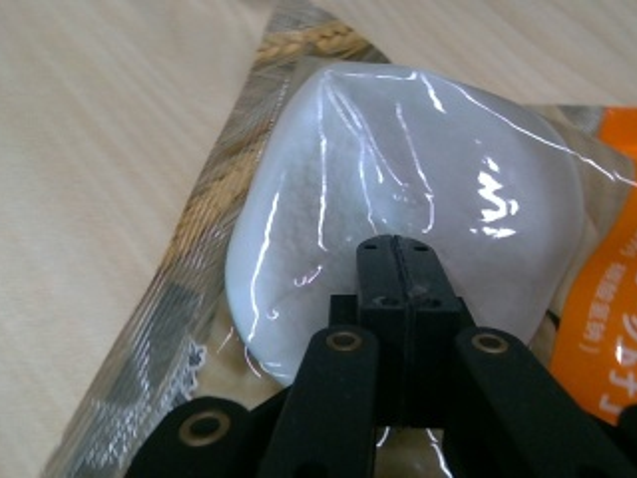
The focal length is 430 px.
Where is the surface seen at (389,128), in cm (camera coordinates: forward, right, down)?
(12.5, 2.1, -3.2)

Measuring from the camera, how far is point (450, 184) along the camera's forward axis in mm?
119

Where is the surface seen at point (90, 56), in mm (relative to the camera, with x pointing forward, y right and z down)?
(148, -75, -60)

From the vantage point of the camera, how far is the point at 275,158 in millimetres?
121

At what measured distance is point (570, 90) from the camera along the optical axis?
0.506 ft

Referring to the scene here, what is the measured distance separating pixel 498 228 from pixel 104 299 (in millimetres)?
111

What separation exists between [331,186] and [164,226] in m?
0.052

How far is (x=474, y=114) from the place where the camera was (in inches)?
4.84

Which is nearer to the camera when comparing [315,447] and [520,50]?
[315,447]

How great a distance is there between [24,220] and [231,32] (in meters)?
0.089

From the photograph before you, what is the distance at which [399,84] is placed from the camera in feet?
0.418

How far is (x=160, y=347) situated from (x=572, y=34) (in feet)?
0.606

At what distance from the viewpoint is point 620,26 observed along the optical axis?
0.543 ft

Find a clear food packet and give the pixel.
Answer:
[403,188]

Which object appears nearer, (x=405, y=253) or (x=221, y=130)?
(x=405, y=253)

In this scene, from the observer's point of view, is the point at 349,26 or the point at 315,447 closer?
the point at 315,447

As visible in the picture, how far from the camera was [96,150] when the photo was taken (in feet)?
0.452

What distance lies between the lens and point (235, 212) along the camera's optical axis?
0.383ft
